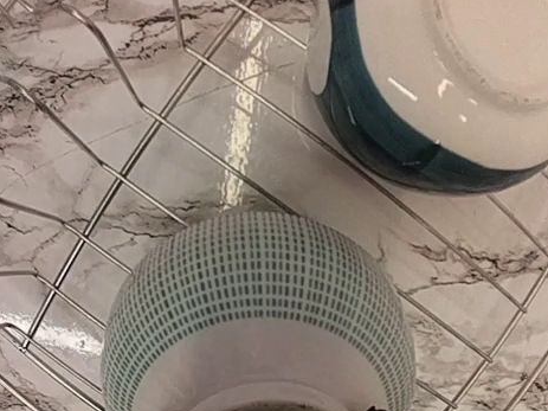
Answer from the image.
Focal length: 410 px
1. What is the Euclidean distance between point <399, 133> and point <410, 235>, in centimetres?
It comes to 8.8 centimetres.
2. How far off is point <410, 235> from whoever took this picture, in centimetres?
Its depth is about 19.6 centimetres.
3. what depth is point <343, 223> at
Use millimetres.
Looks like 195 millimetres.
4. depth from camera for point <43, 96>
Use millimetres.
I'd say 187 millimetres.
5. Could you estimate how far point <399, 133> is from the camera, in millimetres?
I'd estimate 121 millimetres.
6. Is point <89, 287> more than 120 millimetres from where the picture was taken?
yes
